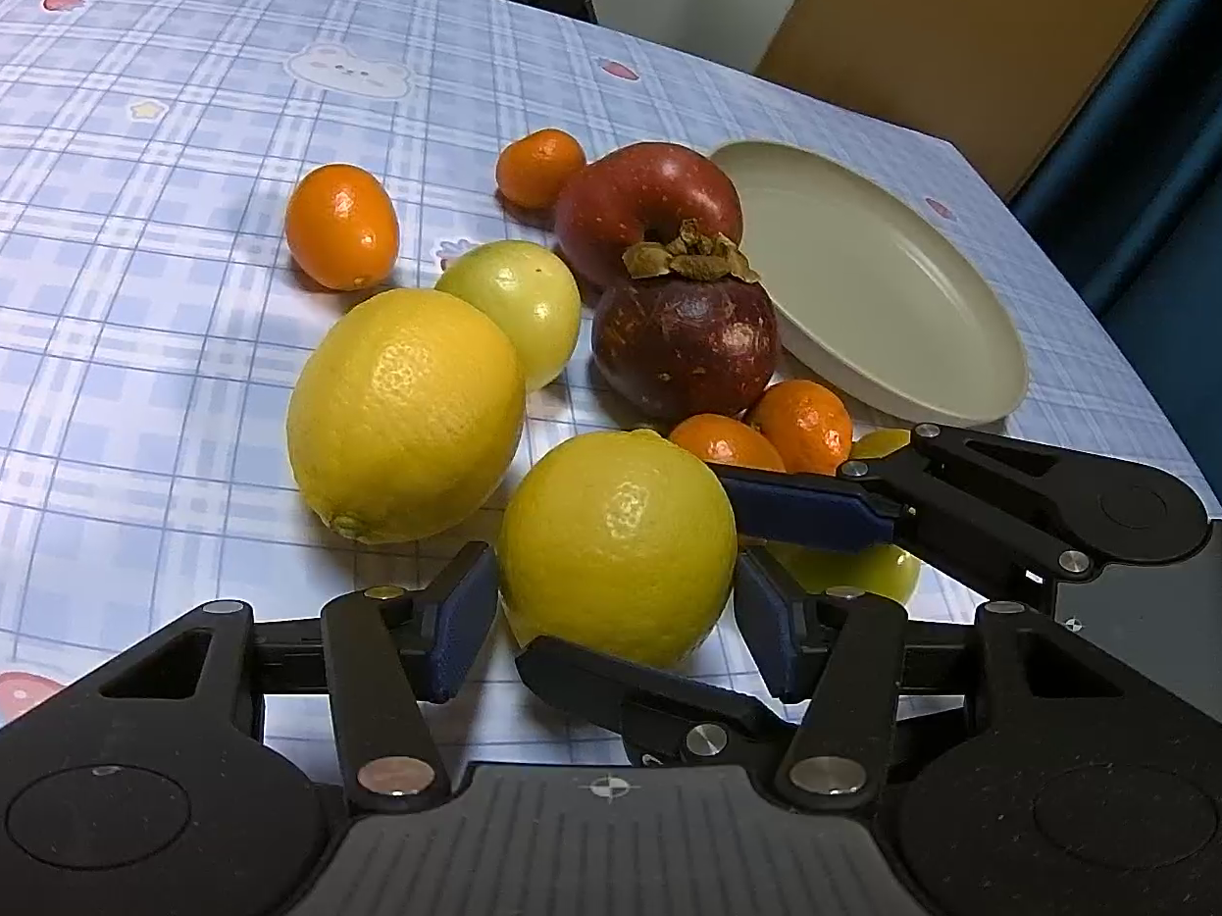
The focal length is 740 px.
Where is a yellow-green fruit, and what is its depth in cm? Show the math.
Pixel: (518, 283)
Opposite edges: (475, 248), (571, 352)
Size in the image = √((571 − 475)² + (352 − 248)²) = 142 px
Actual size ≈ 4.2 cm
Distance from the camera = focal length × actual size / size in the image = 740 × 4.2 / 142 = 21.9 cm
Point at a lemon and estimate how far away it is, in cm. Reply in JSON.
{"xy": [404, 411], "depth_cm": 15.1}
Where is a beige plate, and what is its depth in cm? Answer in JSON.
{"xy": [883, 305], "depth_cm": 36.0}
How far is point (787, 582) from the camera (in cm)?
12.9
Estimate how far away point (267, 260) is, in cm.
22.7
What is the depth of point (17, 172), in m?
0.202
